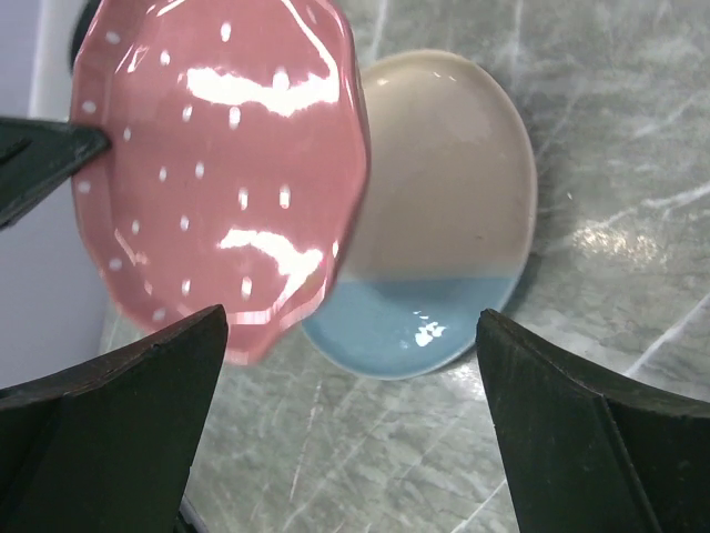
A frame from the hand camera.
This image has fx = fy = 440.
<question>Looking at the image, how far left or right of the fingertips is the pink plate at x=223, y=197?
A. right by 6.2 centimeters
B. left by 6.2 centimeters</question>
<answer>B</answer>
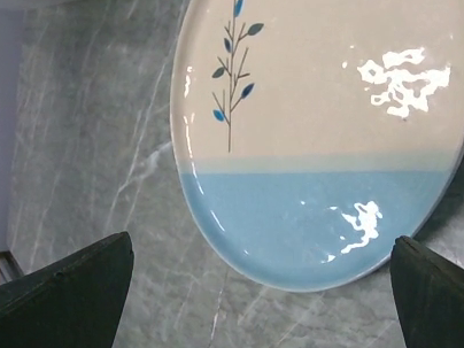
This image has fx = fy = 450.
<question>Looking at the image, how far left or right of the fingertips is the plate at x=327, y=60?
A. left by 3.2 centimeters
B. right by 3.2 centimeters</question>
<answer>B</answer>
